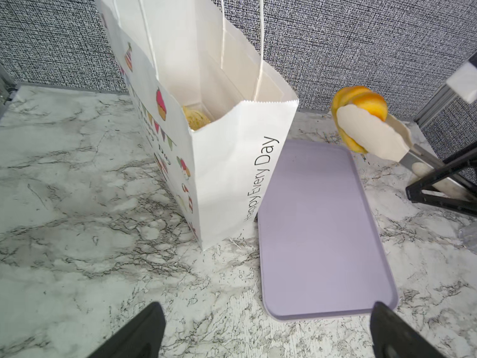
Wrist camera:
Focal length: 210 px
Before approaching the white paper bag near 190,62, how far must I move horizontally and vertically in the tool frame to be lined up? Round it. 11 cm left and 11 cm up.
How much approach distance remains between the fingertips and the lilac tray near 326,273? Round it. 23 cm.
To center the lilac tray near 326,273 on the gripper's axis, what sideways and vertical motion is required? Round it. 12 cm right and 22 cm down.
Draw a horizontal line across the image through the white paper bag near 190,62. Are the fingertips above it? No.
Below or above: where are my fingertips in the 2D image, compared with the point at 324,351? Above.
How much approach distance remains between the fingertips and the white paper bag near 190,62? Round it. 31 cm.
